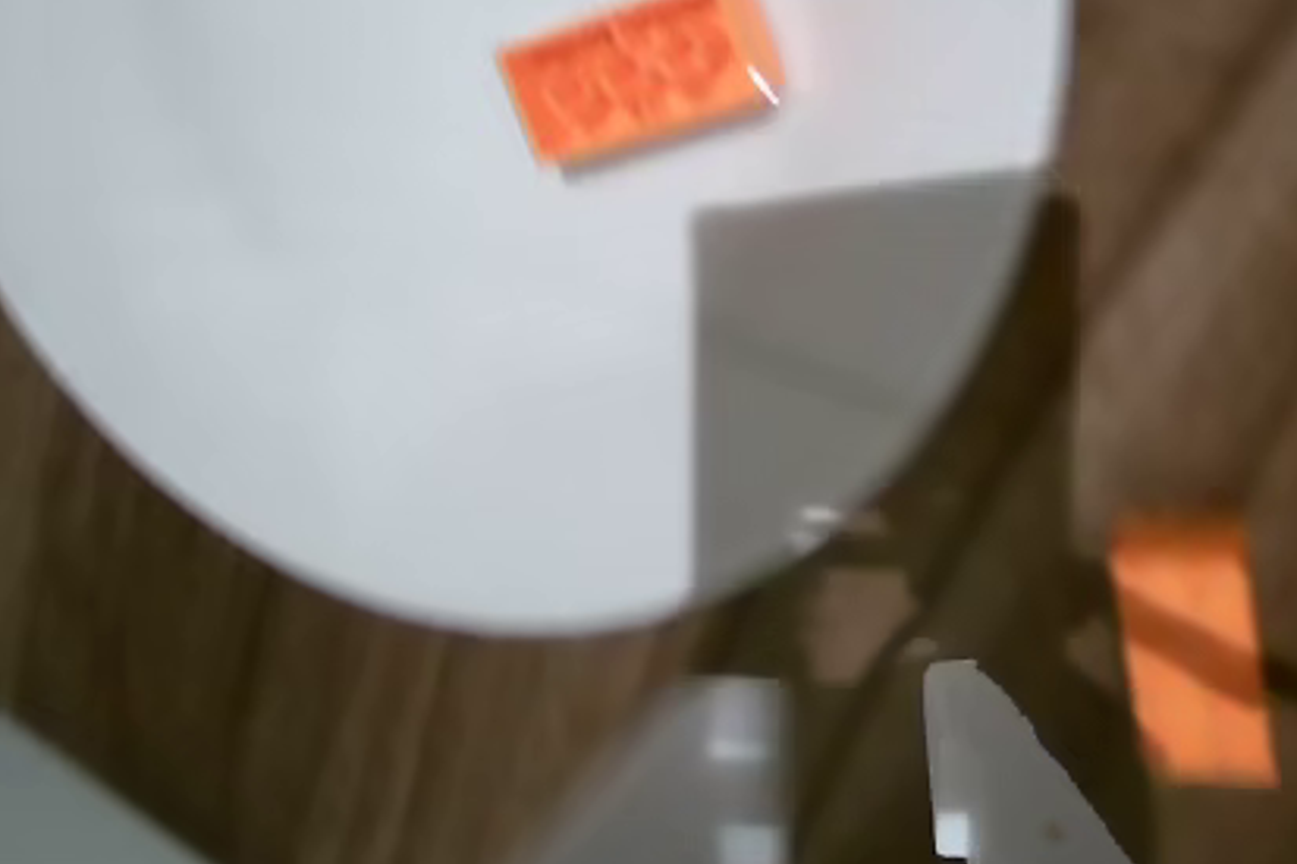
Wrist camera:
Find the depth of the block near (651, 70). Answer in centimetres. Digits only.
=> 14.9
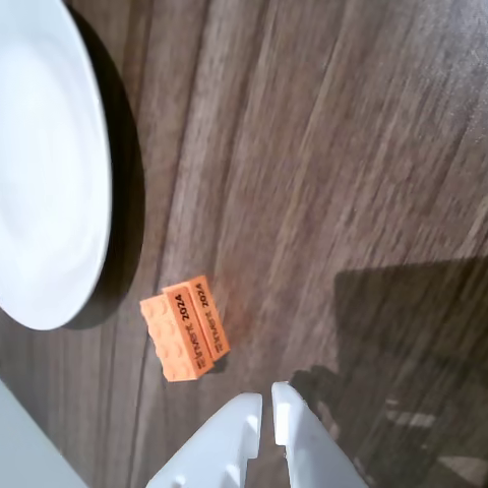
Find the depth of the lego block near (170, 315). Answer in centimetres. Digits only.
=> 13.6
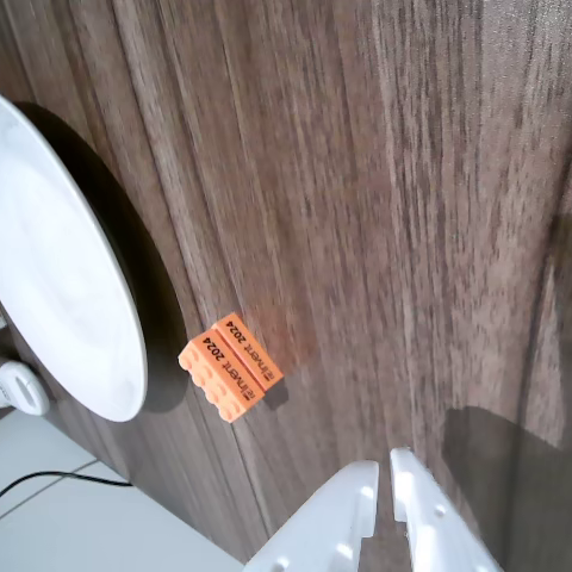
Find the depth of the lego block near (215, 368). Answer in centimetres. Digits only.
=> 16.0
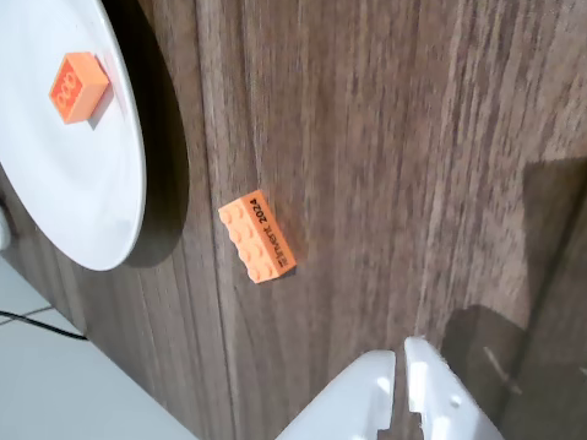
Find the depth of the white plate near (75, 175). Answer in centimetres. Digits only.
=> 26.2
